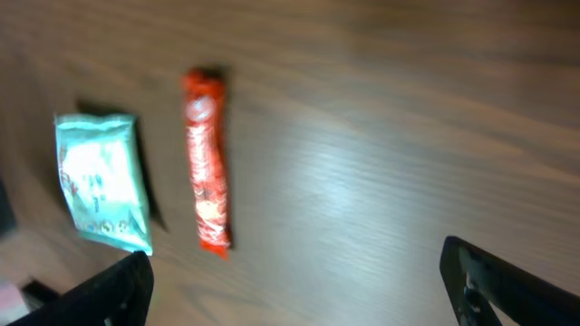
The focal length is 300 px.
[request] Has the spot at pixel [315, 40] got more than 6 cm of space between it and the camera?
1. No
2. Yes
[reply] 2
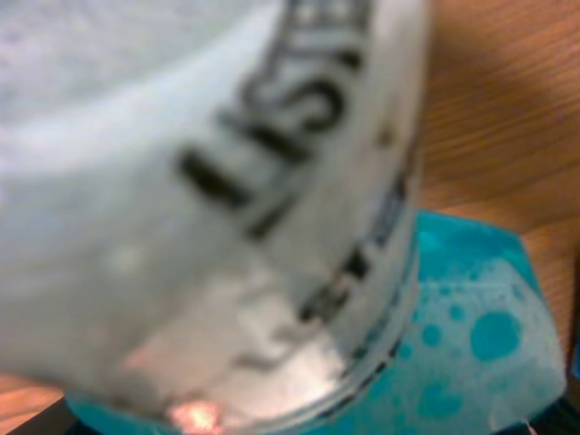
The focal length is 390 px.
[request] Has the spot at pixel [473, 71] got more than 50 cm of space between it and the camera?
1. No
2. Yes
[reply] 1
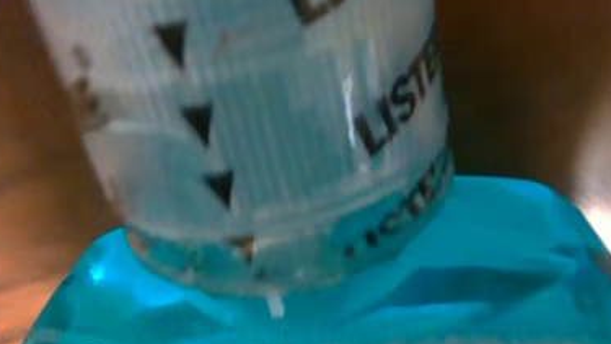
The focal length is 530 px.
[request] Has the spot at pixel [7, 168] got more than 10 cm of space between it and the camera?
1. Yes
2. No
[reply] 2
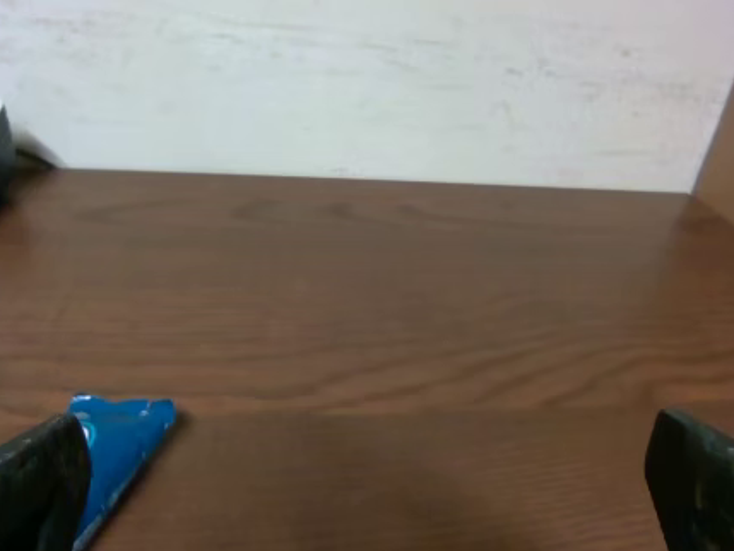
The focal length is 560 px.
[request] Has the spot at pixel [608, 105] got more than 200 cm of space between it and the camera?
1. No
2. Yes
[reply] 1
